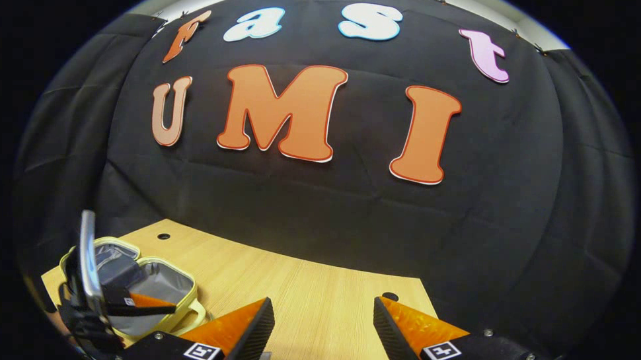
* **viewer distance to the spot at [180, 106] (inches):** 24.2
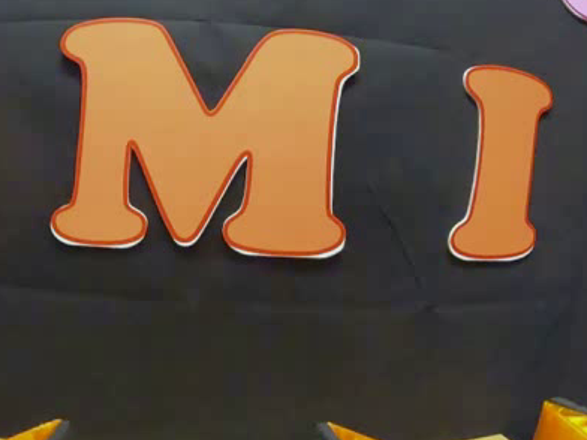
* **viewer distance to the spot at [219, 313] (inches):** 24.0
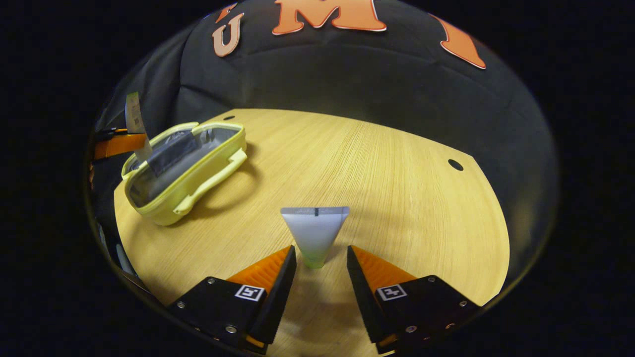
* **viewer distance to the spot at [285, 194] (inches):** 10.0
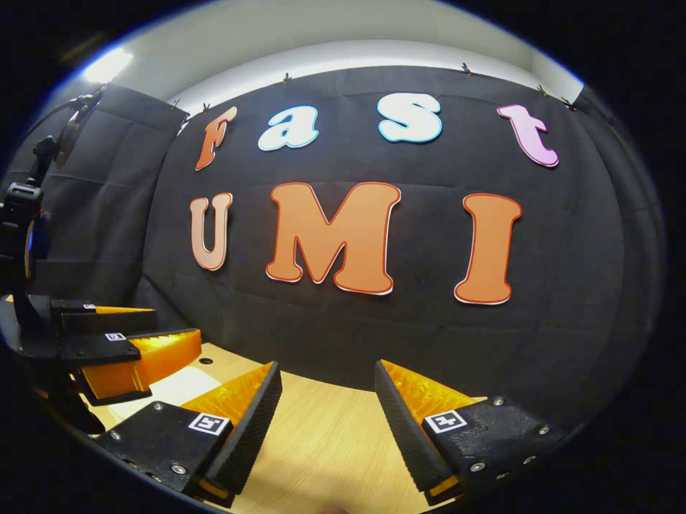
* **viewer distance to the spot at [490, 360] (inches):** 18.4
